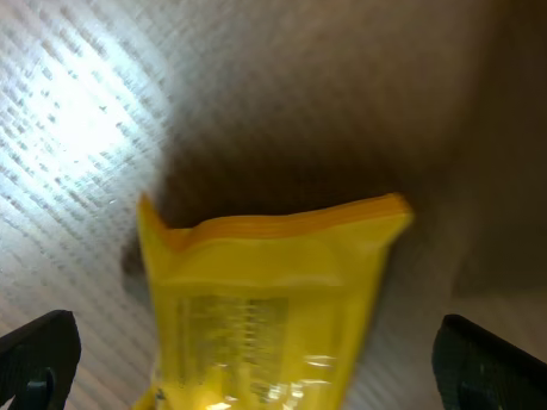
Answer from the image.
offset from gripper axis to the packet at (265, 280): 0.3 centimetres right / 2.3 centimetres up
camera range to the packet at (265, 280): 7.7 centimetres
